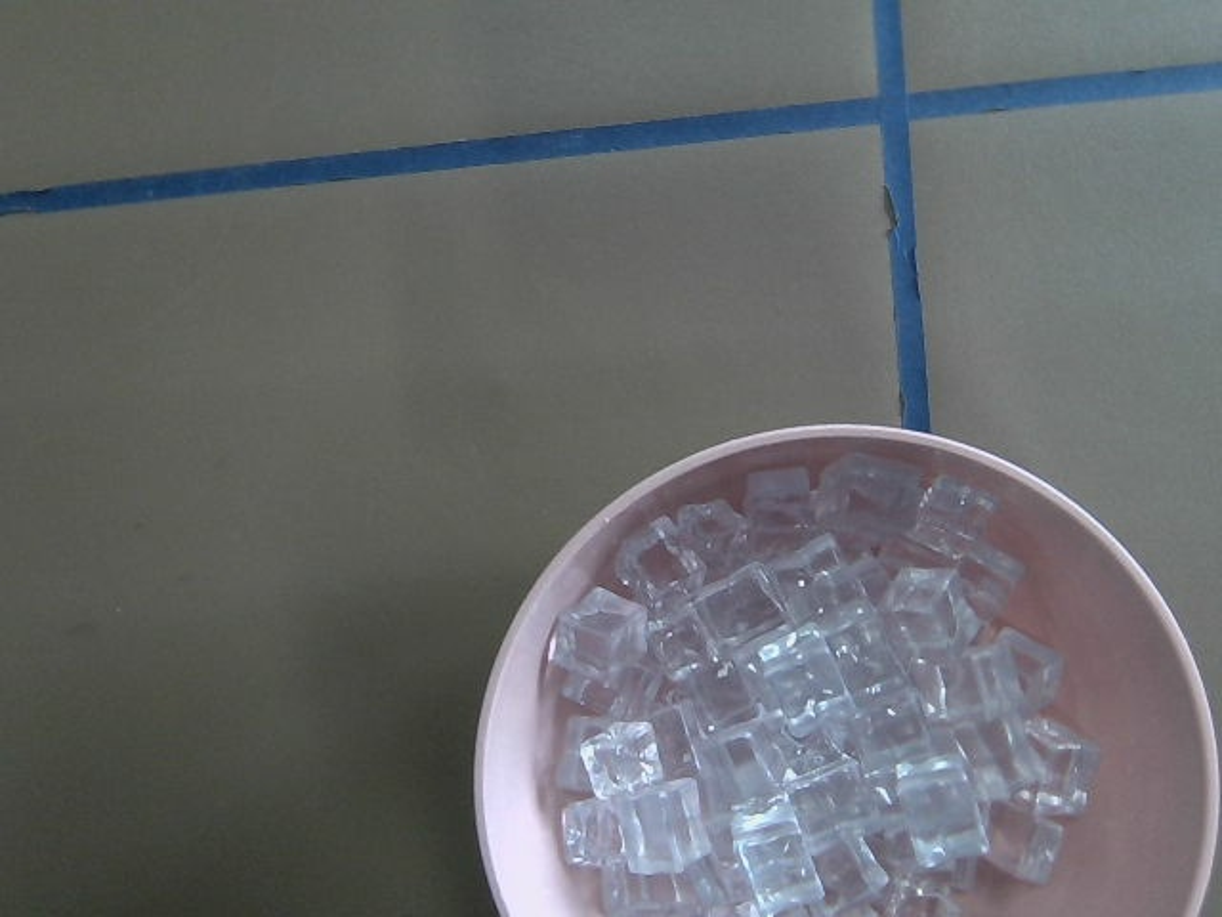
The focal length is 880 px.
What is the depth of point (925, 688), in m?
0.28
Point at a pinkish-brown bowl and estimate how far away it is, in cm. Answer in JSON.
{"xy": [1138, 851], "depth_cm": 26.0}
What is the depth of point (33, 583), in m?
0.36
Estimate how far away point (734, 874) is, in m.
0.26
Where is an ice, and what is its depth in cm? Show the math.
Location: (1024, 841)
Endpoints: (1009, 874), (1030, 813)
Span in the image = sqrt((1030 - 1009)^2 + (874 - 813)^2) = 65 px
Real span: about 2.0 cm
Depth = focal length * real span / span in the image = 880 * 2.0 / 65 = 27.1 cm
